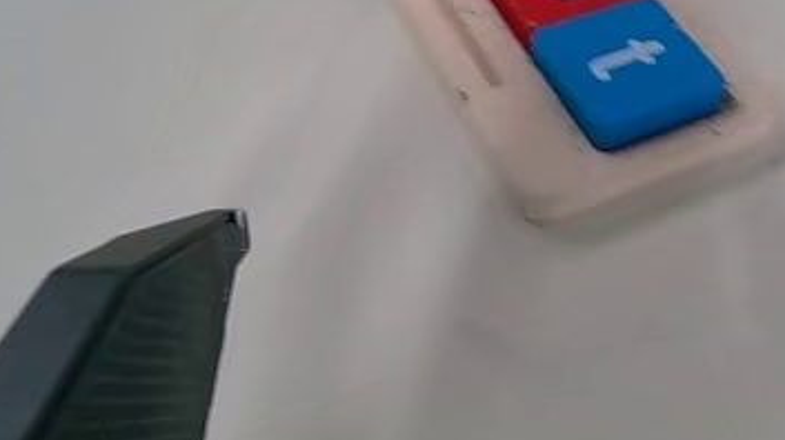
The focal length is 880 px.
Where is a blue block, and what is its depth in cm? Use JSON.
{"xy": [630, 76], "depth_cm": 17.9}
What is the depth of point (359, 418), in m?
0.143
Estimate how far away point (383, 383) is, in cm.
14.7
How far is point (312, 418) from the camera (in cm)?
14.3
